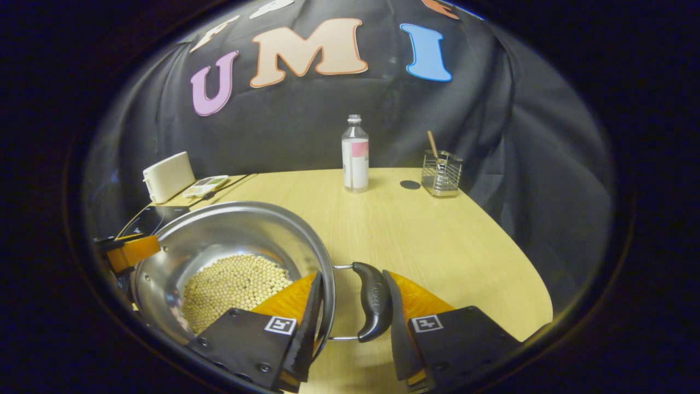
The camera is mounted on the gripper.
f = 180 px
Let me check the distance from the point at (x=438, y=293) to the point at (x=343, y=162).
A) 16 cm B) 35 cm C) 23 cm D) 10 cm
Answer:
B)
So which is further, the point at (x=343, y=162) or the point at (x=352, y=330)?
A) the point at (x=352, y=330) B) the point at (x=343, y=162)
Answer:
B)
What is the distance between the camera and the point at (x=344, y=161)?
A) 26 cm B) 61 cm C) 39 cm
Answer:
C)
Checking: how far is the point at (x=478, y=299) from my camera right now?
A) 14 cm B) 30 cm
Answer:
A)
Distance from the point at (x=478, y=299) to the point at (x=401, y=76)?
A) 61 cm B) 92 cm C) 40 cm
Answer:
A)
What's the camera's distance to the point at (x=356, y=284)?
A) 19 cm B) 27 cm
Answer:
A)
